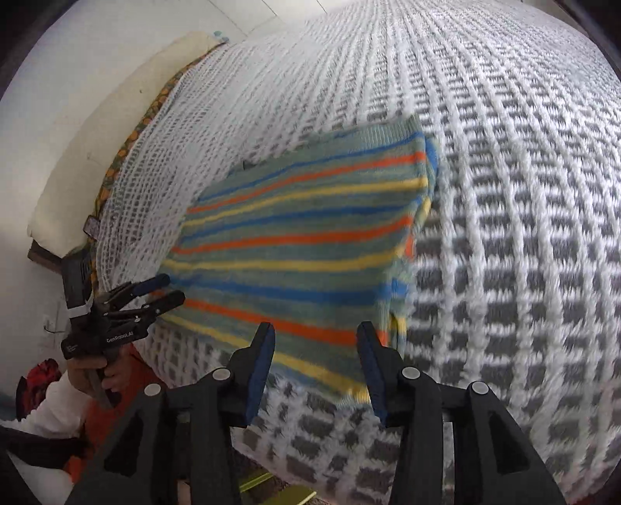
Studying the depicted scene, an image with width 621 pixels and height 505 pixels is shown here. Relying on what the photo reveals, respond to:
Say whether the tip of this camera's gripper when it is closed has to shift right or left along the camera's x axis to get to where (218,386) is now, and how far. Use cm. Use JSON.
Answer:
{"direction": "left", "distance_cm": 3.3}

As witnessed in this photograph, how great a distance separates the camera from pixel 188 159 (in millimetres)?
596

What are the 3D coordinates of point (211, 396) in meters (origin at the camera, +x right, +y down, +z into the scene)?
(-0.033, 0.042, 0.063)

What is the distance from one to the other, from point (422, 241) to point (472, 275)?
4.4 cm

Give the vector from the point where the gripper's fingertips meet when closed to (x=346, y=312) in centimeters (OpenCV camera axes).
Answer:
(2.2, -0.2, 4.2)

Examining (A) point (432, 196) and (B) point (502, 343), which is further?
(A) point (432, 196)

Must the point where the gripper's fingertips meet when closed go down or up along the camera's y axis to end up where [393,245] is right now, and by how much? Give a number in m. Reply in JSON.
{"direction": "up", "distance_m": 0.051}

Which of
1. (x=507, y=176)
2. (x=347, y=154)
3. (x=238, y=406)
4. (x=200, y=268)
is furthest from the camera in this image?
(x=200, y=268)

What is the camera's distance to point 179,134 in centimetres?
68.2

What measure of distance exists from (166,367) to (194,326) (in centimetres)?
9.9

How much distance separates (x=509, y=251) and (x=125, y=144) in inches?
49.89

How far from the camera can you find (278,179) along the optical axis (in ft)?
0.950

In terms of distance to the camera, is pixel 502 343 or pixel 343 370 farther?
pixel 343 370

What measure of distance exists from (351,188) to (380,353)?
0.564 ft

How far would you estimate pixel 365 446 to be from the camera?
4.87 inches

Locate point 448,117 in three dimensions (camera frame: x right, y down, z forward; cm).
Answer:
(14.3, -15.8, 18.6)

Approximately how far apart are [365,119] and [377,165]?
0.091m

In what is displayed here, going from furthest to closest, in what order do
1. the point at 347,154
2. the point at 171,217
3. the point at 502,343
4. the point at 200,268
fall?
the point at 171,217 > the point at 200,268 > the point at 347,154 > the point at 502,343

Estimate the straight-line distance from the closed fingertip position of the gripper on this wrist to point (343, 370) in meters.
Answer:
0.050

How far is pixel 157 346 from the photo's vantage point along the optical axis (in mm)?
318

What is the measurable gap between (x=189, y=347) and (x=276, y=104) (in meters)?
0.482

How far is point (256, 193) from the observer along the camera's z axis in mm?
306

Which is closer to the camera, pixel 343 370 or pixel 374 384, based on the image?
pixel 374 384

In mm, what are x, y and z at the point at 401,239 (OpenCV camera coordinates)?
(63, -19, 164)

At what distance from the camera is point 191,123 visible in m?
0.683

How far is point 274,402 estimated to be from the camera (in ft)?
0.569

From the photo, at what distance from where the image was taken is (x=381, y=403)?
0.227 ft
